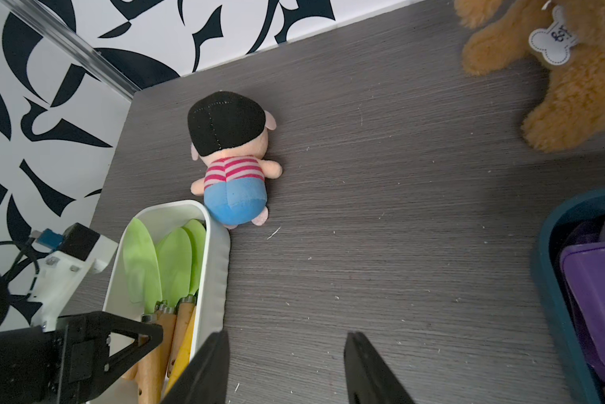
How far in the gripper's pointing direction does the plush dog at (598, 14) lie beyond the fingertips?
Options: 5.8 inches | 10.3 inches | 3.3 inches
5.8 inches
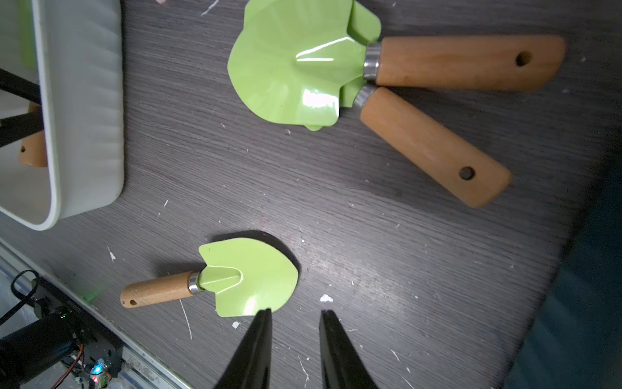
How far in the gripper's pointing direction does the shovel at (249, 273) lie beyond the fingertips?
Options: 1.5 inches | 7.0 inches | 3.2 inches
3.2 inches
